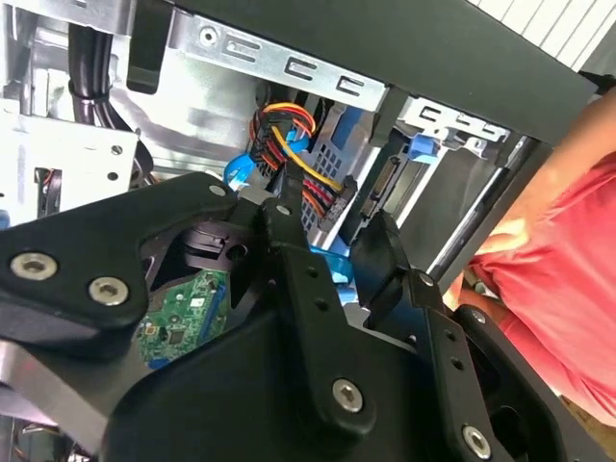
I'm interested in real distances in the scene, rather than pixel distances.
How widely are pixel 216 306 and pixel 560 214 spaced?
0.588 metres

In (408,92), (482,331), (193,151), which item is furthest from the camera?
(193,151)

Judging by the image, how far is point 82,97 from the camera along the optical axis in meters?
0.137

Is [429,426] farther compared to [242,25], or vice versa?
[242,25]

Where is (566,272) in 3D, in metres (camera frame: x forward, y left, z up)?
(0.637, -0.439, -0.074)

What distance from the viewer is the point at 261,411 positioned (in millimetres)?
62

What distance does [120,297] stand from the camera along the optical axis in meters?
0.064

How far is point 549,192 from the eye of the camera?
0.521 meters

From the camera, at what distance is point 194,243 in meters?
0.102

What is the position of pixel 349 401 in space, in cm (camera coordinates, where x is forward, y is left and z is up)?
(6.2, -0.7, -2.8)

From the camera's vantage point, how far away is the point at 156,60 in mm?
110

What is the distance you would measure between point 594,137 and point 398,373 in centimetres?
61.6

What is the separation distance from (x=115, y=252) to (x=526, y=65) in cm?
18.7

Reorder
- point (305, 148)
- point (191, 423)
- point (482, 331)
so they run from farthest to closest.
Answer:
point (305, 148) → point (482, 331) → point (191, 423)

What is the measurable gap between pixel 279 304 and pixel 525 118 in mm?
177

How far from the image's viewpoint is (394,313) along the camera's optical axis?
11.3 centimetres

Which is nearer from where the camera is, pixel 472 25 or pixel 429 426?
pixel 429 426

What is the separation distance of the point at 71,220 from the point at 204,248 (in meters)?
0.036

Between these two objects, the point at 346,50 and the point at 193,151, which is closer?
the point at 346,50

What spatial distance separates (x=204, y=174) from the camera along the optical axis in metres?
0.112

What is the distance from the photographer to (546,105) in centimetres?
19.4

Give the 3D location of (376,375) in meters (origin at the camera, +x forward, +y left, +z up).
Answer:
(0.078, -0.014, -0.030)

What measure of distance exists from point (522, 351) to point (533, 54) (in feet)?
2.323
